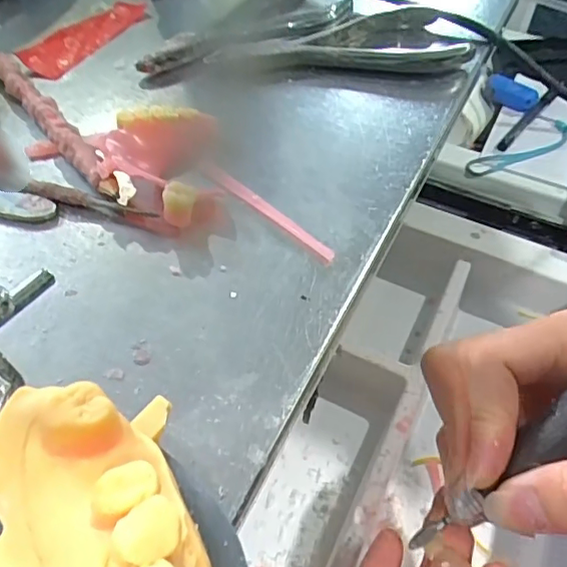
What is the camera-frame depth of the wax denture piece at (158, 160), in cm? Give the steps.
Opposite edges: (85, 139), (214, 139)
Real span parallel to the image plane ≈ 4.8 cm
Span in the image = 214 − 85 = 129 px
Focal length ≈ 560 px
Distance = focal length × real span ÷ span in the image = 560 × 4.8 ÷ 129 = 20.8 cm
